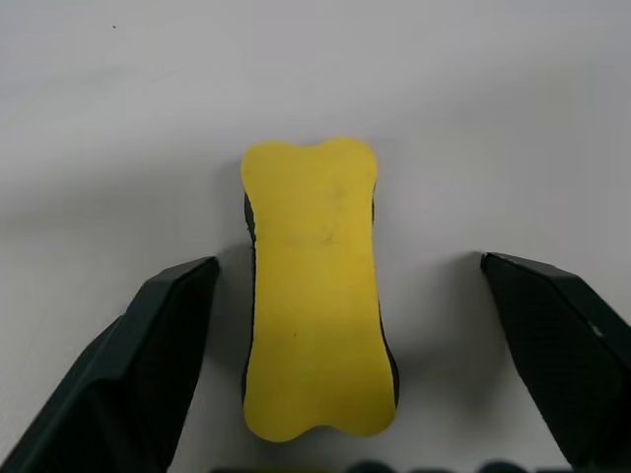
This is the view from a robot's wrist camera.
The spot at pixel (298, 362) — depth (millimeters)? Approx. 85 mm
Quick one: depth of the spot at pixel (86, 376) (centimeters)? Approx. 5.9 cm
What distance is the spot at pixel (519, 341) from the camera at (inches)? Approx. 3.3 in
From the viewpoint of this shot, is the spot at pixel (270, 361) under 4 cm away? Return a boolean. False
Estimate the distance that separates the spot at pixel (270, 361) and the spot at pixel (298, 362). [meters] Approx. 0.006 m
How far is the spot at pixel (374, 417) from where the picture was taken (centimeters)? Approx. 8.2 cm
